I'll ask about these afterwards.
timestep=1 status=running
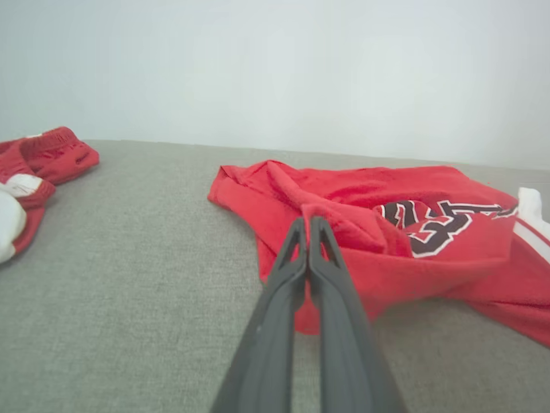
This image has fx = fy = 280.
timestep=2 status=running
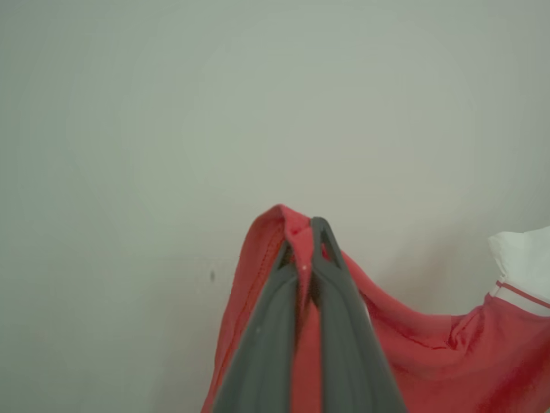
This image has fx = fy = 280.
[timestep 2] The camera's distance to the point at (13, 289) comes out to 19.7 centimeters.
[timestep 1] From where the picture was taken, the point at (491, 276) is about 19.8 centimeters away.
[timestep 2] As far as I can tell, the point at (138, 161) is 20.5 centimeters from the camera.
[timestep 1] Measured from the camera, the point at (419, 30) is 52.7 centimeters away.
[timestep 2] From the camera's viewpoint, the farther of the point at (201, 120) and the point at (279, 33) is the point at (279, 33).
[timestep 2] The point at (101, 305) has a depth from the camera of 22.2 centimeters.
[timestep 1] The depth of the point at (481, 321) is 19.8 centimeters.
